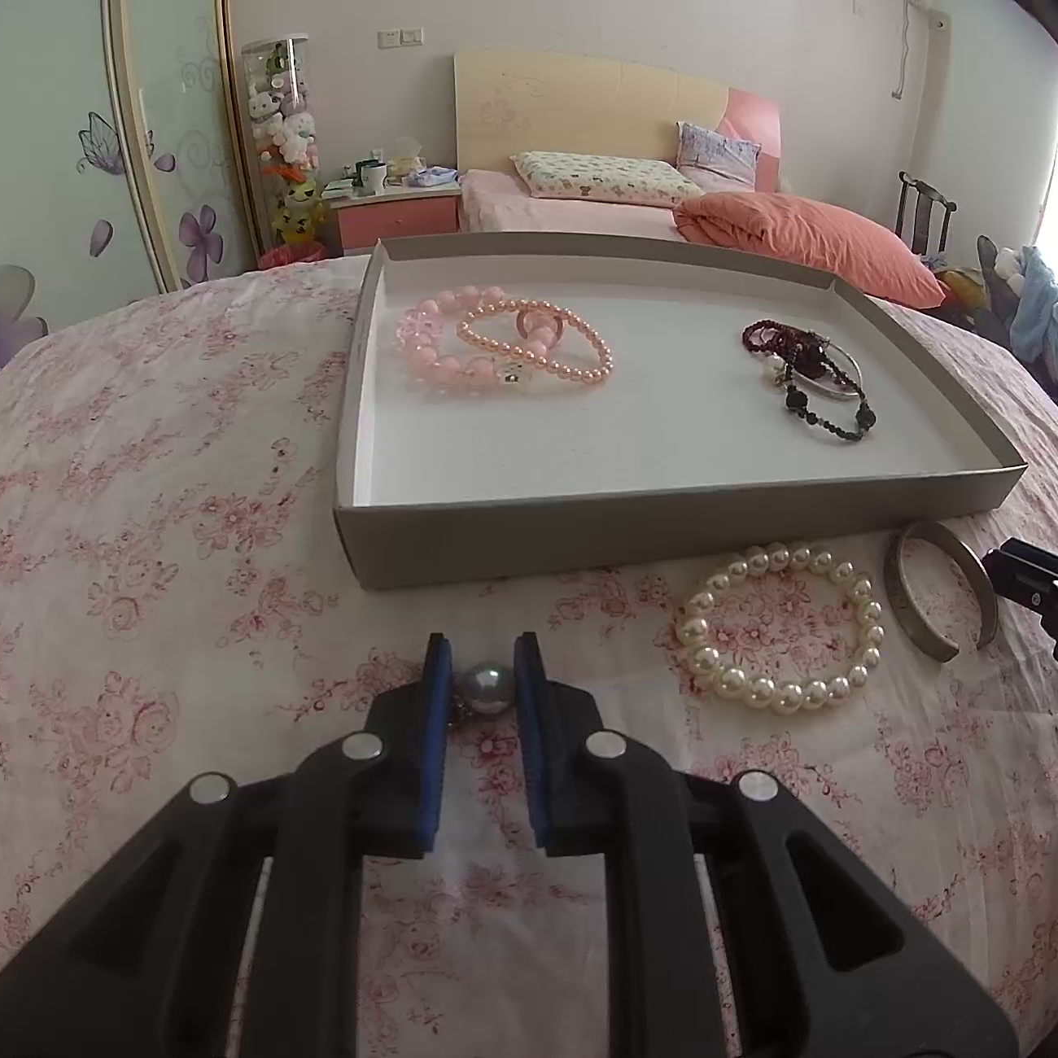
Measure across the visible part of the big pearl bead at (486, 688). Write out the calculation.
True size ≈ 1.3 cm
Opposite edges: (486, 662), (486, 715)
Apparent size = 715 - 662 = 53 px
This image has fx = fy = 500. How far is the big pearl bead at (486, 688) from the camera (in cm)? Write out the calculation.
Depth = focal length × true size / apparent size = 500 × 1.3 / 53 = 12.3 cm
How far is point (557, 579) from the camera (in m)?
0.145
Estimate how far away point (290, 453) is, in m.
0.180
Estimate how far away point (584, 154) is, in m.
1.597
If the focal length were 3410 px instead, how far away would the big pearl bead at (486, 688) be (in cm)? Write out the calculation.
Depth = focal length × true size / apparent size = 3410 × 1.3 / 53 = 83.6 cm
